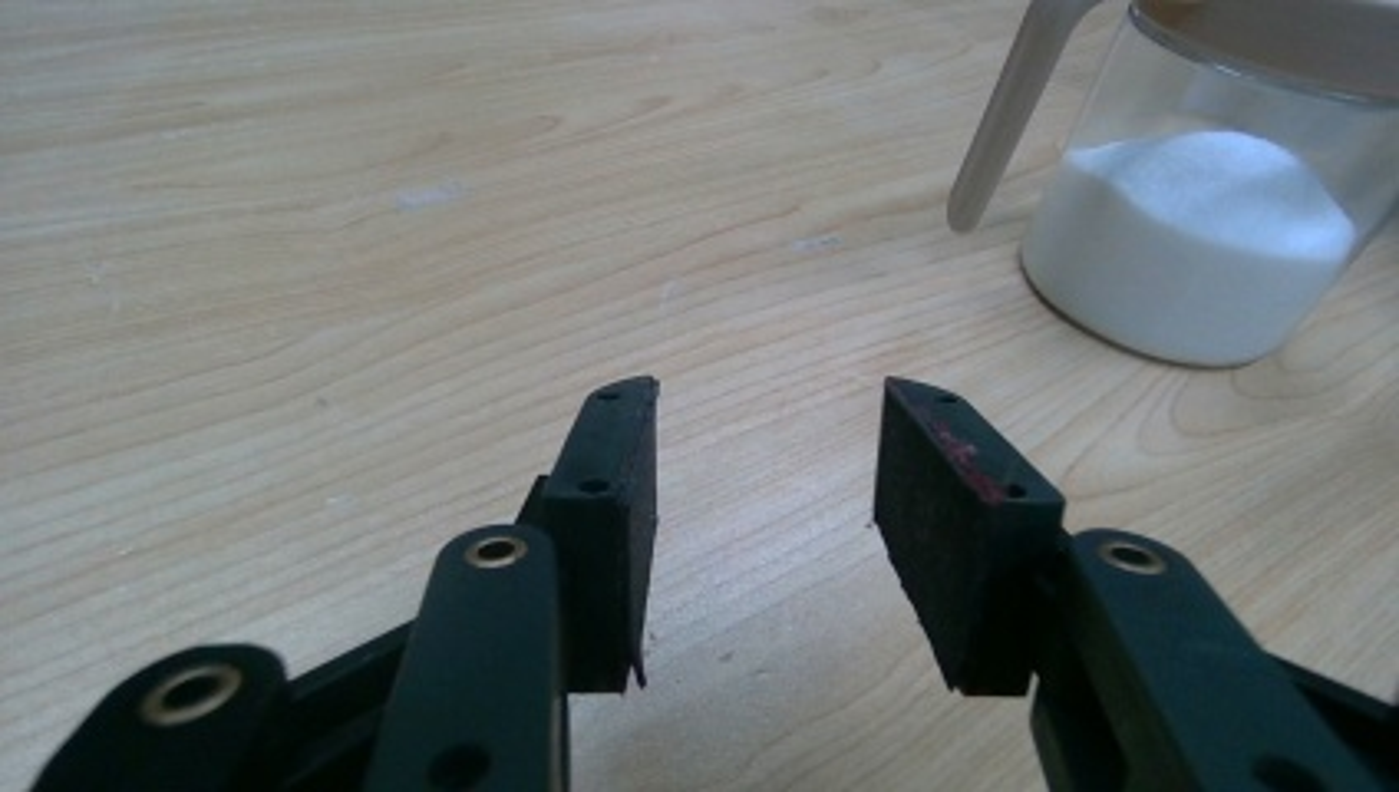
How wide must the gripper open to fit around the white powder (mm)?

About 73mm.

